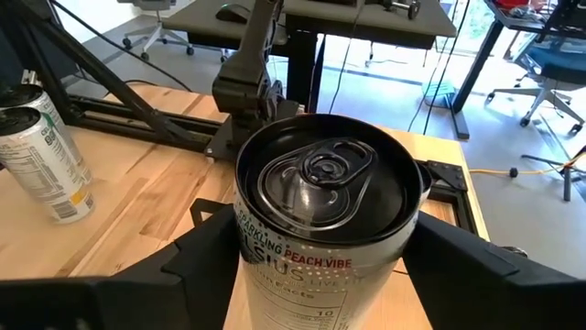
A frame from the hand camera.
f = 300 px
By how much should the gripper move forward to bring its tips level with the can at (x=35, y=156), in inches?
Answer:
8.5 inches
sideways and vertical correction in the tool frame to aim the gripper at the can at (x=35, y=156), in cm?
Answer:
left 30.8 centimetres; down 5.2 centimetres
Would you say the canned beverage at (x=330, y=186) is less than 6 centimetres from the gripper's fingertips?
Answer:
yes
